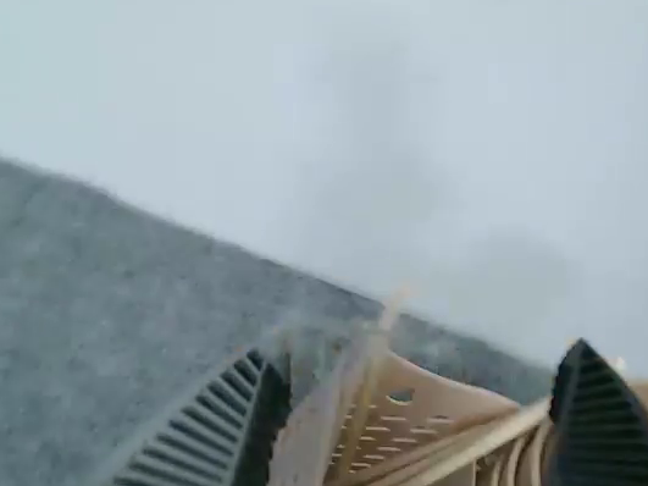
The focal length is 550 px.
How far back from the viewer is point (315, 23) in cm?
26.6

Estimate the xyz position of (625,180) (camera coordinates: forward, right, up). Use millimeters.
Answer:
(318, 174, 36)

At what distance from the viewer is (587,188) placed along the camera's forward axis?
327 mm

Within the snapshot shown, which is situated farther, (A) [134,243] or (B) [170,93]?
(A) [134,243]

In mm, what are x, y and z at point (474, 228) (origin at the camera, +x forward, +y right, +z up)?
(361, 99, 9)

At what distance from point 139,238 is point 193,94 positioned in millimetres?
125

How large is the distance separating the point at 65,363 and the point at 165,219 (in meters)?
0.12

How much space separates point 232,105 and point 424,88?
105mm

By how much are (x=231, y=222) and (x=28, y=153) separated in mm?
137

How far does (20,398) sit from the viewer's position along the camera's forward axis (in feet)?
0.98

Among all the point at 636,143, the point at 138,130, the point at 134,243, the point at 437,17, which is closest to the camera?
the point at 437,17

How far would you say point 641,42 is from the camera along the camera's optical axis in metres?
0.26

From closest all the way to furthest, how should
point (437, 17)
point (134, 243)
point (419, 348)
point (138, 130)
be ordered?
1. point (437, 17)
2. point (138, 130)
3. point (134, 243)
4. point (419, 348)

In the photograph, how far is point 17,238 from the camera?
1.144 feet

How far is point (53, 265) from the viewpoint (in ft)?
1.15

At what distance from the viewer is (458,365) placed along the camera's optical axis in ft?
1.45

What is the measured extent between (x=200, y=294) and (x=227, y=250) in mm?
42

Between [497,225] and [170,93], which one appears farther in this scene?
[497,225]

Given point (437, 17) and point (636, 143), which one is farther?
point (636, 143)

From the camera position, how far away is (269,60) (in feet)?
0.93

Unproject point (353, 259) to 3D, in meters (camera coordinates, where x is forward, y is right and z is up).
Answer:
(0.398, 0.021, -0.012)

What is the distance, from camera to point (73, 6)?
27.5cm

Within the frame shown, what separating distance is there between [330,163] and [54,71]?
0.16m
